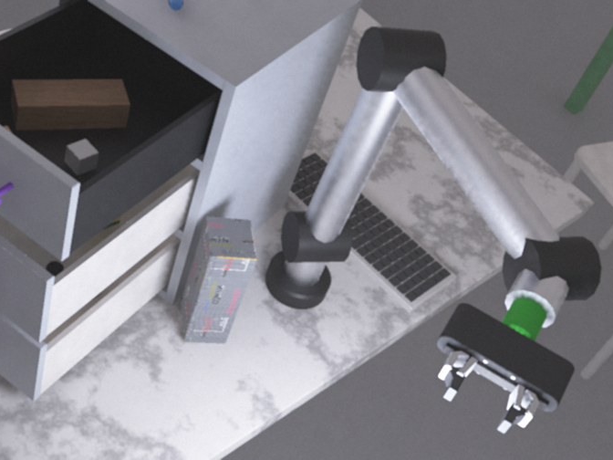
1. quick q: the point at (99, 40) under 100 cm from the cam? Format: JSON
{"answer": false}
2. So is the keyboard located at (379, 243) further from the camera than 210 cm, would you say? Format: JSON
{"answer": false}
3. What depth would a depth sensor at the camera report for the cube located at (81, 157)? Measure in centimetres. Round it. Format: JSON
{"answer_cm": 114}
4. Compute the depth of the box located at (217, 279) in camera coordinates. Measure in centimetres. Round it. Format: JSON
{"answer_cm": 130}
5. What's the camera's distance to the point at (162, 287)? Measure in centimetres. Round it. Format: JSON
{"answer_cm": 144}
6. Which has more distance from the camera: the point at (497, 458) or the point at (274, 22)? Format: JSON
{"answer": "point at (497, 458)"}
